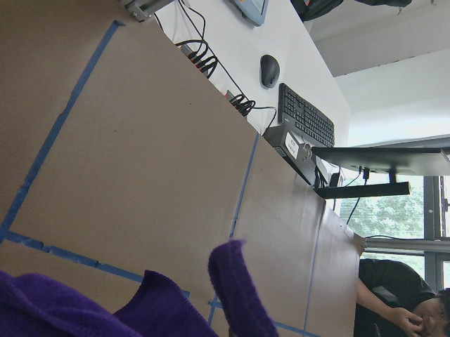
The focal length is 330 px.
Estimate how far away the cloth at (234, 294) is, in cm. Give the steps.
Actual size ≈ 1.8 cm
Opposite edges: (221, 300), (255, 287)
Size in pixels = sqrt((255 - 221)^2 + (300 - 287)^2) = 36 px
Distance = focal length * actual size / size in pixels = 330 * 1.8 / 36 = 16.5 cm
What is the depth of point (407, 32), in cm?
207.6
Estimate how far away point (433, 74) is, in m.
2.09
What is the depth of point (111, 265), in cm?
46.8
